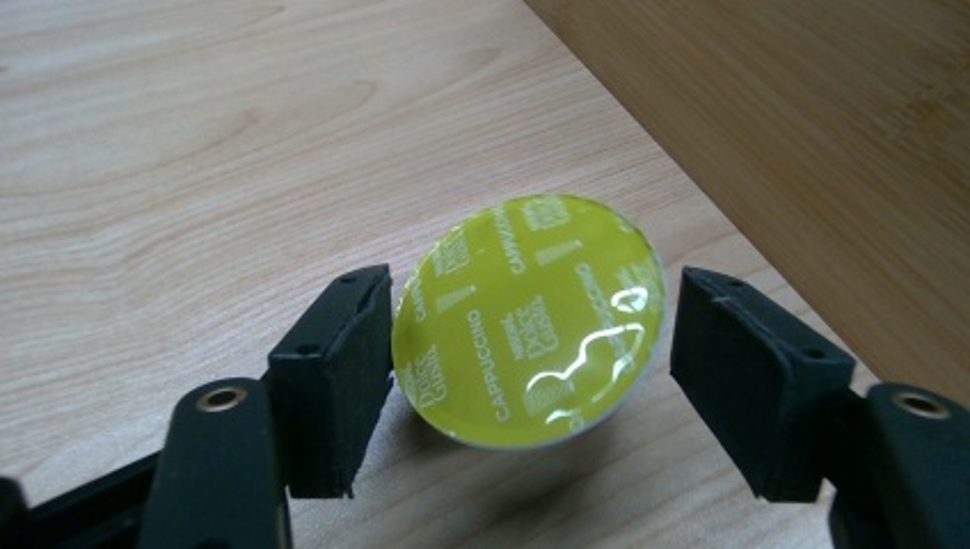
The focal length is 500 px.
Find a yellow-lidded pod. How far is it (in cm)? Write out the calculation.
Position in the image: (534, 309)
Endpoints: (442, 430), (615, 214)
Size in the image = sqrt((615 - 442)^2 + (430 - 214)^2) = 277 px
Physical size ≈ 4.6 cm
Distance = focal length * physical size / size in the image = 500 * 4.6 / 277 = 8.3 cm
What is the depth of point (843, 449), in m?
0.063
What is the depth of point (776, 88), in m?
0.122
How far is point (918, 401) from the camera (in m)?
0.061
